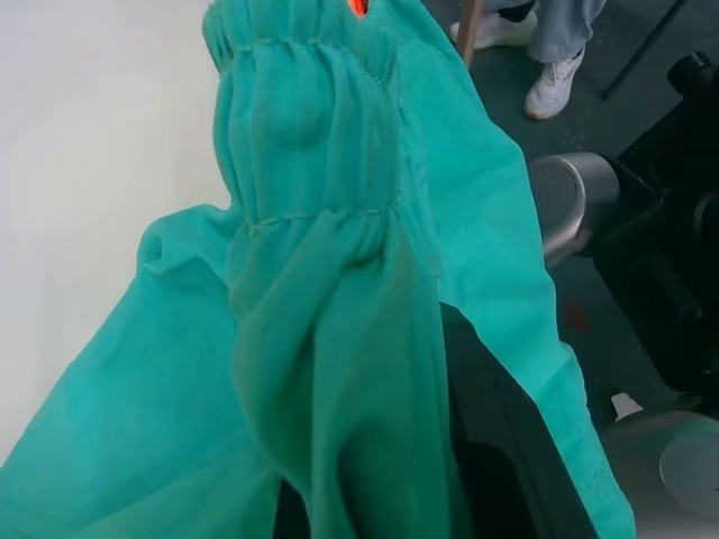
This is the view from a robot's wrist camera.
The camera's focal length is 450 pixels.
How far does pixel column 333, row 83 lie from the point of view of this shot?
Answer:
2.7 inches from the camera.
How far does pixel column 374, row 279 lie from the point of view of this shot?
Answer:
2.5 inches from the camera.
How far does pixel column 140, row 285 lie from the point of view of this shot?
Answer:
5.4 inches from the camera.
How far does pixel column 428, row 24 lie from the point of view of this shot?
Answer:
6.5 inches from the camera.
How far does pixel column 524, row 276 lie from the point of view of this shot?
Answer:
5.1 inches from the camera.
